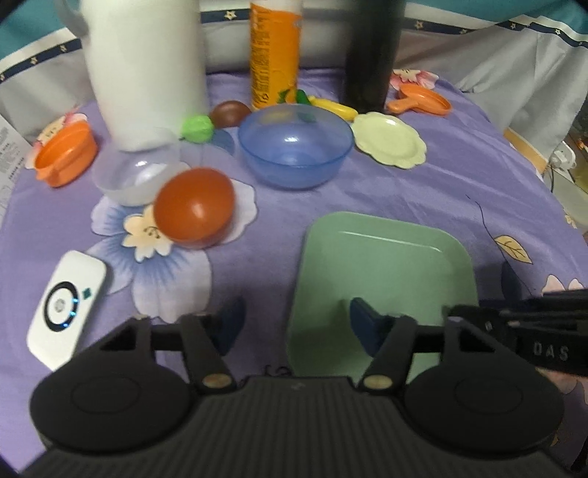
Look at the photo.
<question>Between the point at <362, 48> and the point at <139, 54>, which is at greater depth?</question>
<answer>That would be the point at <362, 48>.</answer>
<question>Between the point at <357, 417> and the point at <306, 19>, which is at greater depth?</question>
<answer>That would be the point at <306, 19>.</answer>
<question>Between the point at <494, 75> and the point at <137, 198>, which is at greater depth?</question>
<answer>That would be the point at <494, 75>.</answer>
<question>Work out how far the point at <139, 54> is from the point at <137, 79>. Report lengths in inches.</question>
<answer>Around 1.1 inches.</answer>
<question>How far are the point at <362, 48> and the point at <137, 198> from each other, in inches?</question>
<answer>I get 12.0 inches.</answer>
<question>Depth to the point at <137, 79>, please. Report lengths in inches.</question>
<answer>It's 8.4 inches away.</answer>
